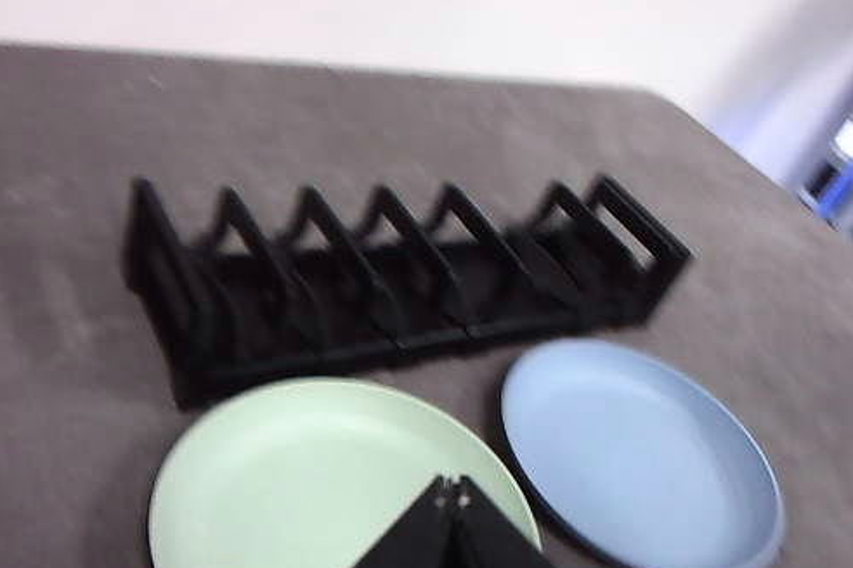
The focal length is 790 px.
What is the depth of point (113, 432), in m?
0.420
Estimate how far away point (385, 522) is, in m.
0.435
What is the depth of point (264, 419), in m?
0.441
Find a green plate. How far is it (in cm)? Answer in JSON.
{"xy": [332, 518], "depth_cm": 42.7}
